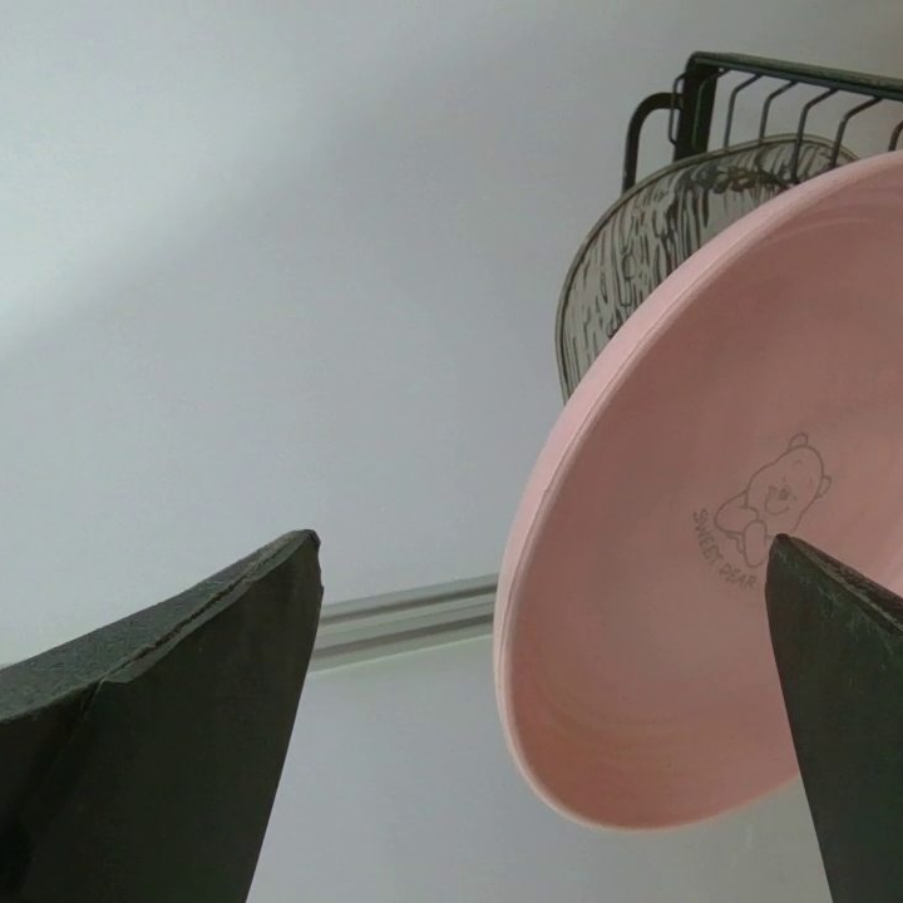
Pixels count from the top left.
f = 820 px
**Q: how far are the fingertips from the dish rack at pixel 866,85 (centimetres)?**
21.3

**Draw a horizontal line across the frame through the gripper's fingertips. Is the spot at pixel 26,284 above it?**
yes

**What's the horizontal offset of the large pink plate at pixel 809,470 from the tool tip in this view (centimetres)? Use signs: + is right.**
7.7

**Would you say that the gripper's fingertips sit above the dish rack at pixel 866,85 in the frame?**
no

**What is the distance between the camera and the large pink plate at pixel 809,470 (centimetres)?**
24.1

